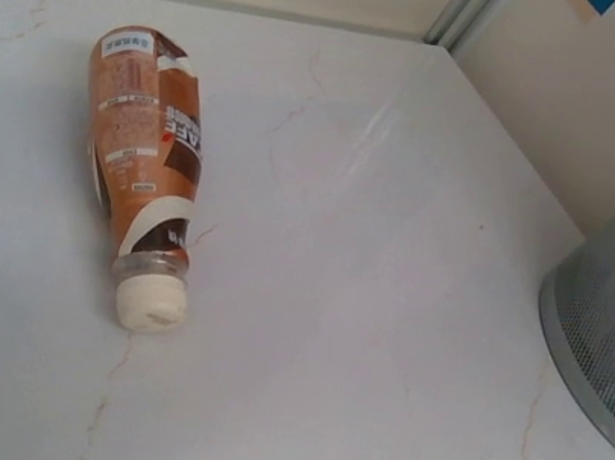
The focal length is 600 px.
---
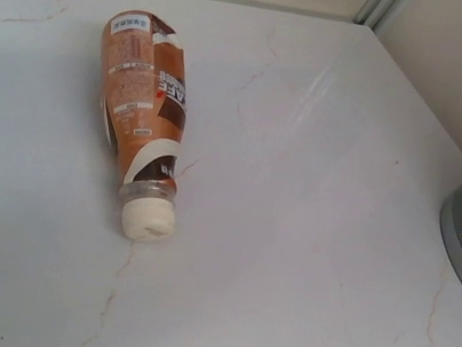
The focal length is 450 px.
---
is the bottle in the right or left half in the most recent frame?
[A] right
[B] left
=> B
